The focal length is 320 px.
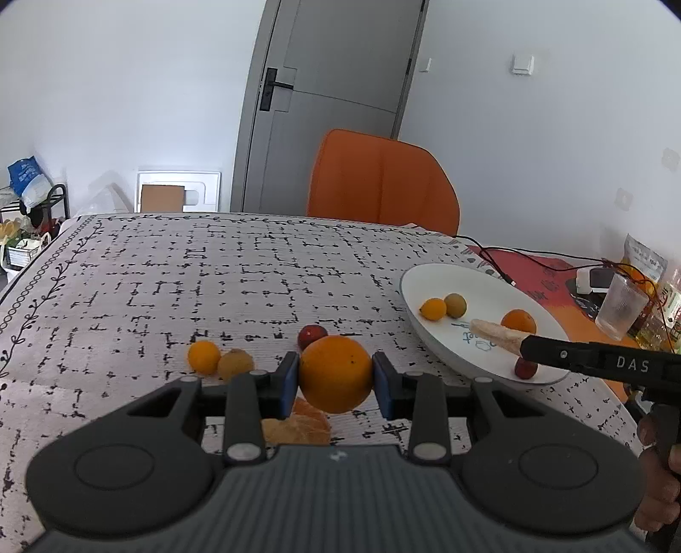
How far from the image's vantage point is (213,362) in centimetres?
20.5

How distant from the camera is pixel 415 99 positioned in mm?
1509

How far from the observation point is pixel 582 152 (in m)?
0.686

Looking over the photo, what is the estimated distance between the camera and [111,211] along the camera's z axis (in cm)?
120.2

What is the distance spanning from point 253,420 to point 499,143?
50.38 inches

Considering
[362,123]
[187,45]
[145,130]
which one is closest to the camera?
[187,45]

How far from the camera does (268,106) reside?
1.409 meters

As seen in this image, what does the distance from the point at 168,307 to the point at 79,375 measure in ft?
0.344

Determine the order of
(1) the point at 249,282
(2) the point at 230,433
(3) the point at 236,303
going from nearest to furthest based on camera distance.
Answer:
(2) the point at 230,433, (3) the point at 236,303, (1) the point at 249,282

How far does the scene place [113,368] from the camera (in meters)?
0.183

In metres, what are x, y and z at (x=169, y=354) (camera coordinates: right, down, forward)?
(-0.128, 0.053, 0.212)

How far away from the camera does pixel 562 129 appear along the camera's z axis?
0.736m

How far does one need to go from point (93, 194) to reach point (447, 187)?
1740mm

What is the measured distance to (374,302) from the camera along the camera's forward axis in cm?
33.7

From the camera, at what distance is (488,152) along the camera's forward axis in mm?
1073

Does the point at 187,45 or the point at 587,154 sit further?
the point at 187,45

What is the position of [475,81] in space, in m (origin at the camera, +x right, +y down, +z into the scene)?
(0.602, -0.884, 1.074)

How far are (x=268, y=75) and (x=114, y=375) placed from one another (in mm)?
1609

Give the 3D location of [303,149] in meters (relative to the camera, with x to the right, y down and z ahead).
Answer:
(-0.183, -0.732, 1.597)

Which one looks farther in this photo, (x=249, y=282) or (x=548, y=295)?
(x=548, y=295)

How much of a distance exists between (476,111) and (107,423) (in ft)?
4.762

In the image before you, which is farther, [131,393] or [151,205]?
[151,205]

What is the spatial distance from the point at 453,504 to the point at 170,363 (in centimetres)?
21.8
